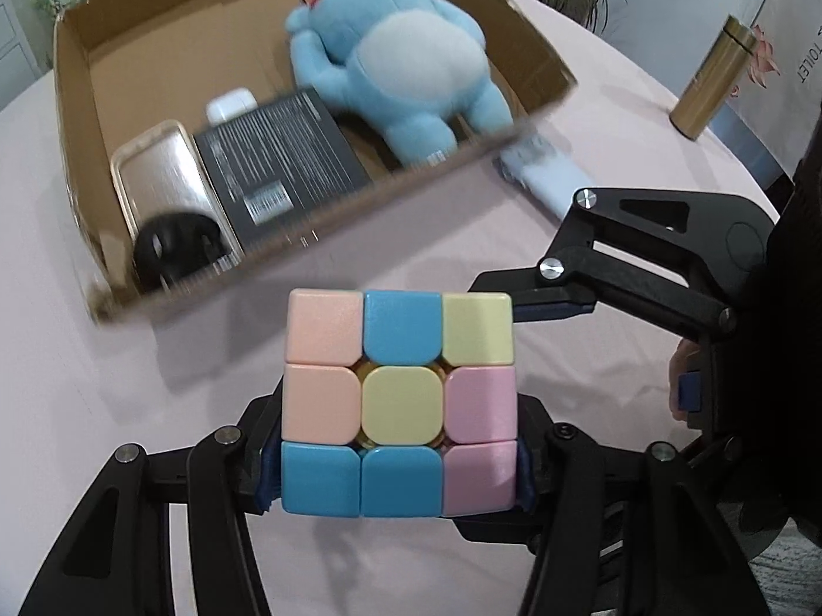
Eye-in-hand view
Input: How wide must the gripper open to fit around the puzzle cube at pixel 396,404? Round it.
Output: 2 cm
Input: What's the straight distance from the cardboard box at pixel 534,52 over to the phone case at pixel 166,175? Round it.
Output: 35 cm
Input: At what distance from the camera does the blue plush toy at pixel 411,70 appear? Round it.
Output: 22 cm
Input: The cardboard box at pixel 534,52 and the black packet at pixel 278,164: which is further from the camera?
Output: The cardboard box
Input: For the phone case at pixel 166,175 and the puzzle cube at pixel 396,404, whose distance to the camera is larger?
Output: The phone case
